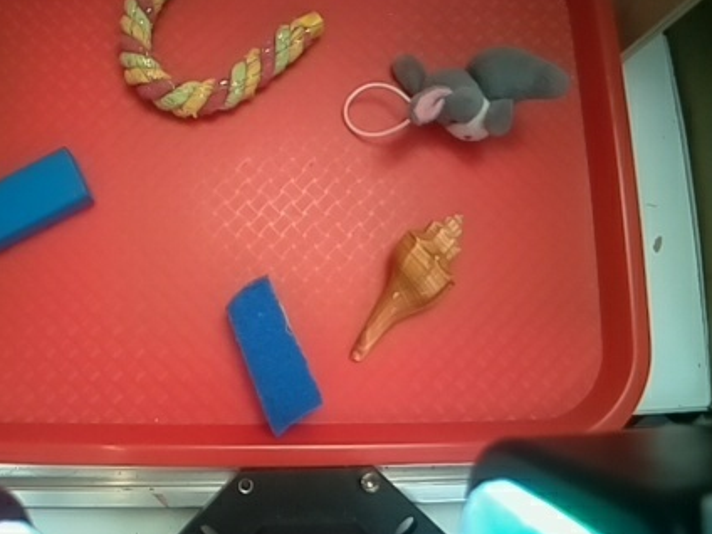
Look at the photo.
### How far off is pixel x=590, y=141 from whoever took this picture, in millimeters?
Pixel x=590, y=141 sits about 329 millimeters away.

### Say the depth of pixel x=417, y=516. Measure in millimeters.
Looks like 260 millimeters.

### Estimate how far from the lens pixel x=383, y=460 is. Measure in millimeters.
Around 268 millimeters.

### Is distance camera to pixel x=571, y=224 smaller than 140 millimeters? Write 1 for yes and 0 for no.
0

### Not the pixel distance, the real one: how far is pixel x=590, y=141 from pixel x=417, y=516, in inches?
About 8.8 inches.

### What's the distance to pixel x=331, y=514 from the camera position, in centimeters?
Close to 25.1 centimeters.

